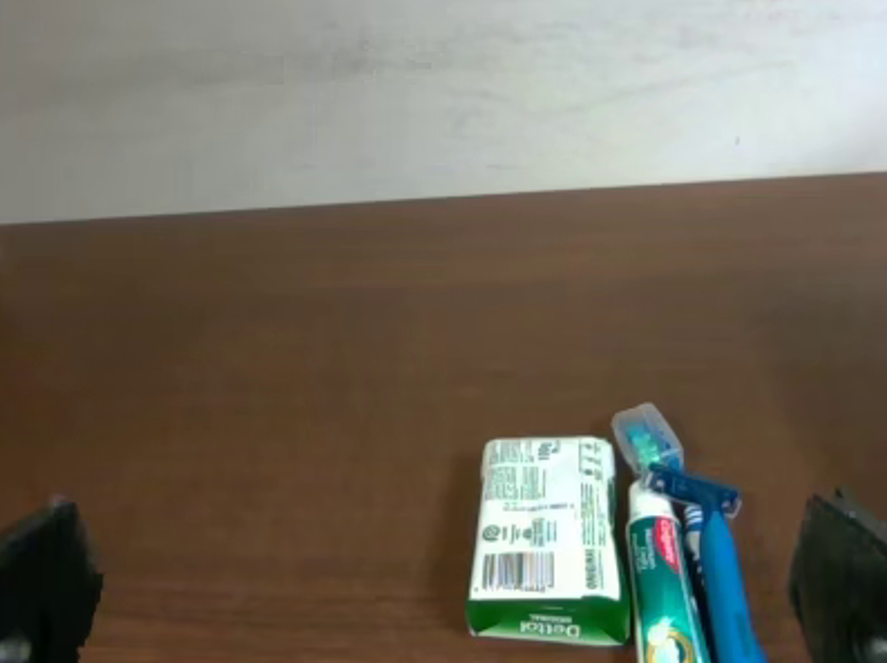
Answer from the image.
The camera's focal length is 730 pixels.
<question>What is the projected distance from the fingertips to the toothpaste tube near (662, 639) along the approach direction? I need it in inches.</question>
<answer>I'd say 3.7in.</answer>
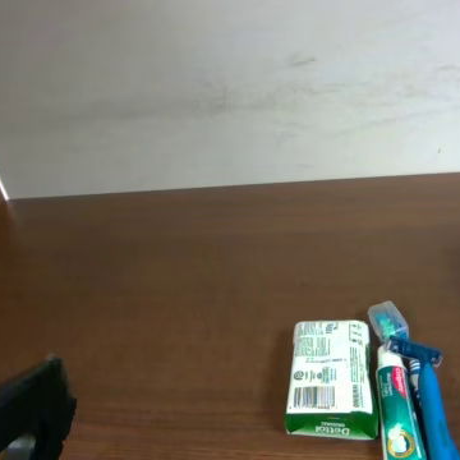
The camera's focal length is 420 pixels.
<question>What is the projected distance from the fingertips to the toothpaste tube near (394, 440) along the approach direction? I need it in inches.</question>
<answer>I'd say 3.6in.</answer>
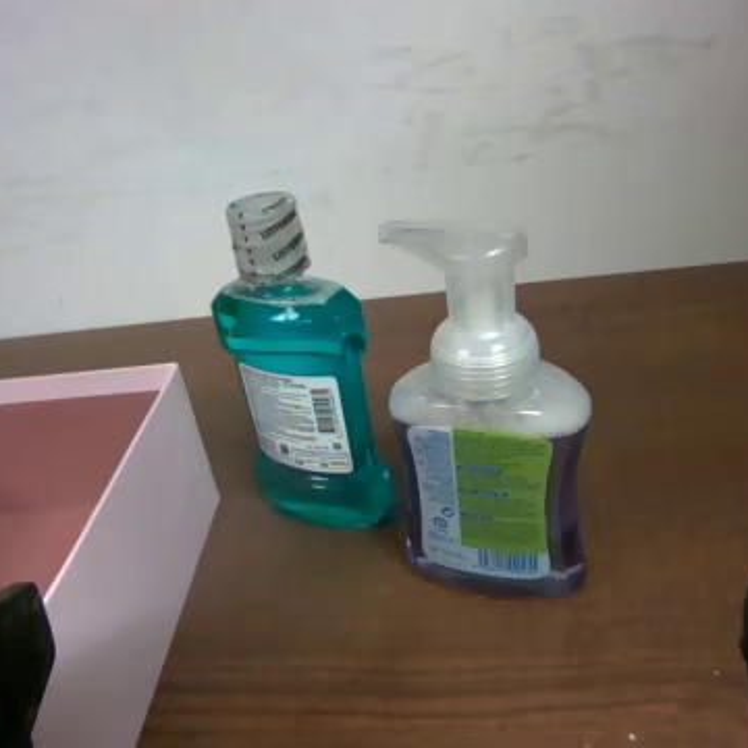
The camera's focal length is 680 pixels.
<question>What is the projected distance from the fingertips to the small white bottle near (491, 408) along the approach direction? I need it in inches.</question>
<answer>I'd say 6.3in.</answer>
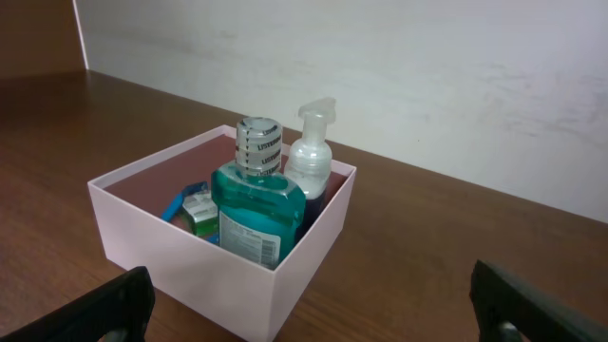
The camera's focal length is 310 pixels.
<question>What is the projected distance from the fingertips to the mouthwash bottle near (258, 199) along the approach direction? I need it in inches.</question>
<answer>I'd say 4.7in.</answer>
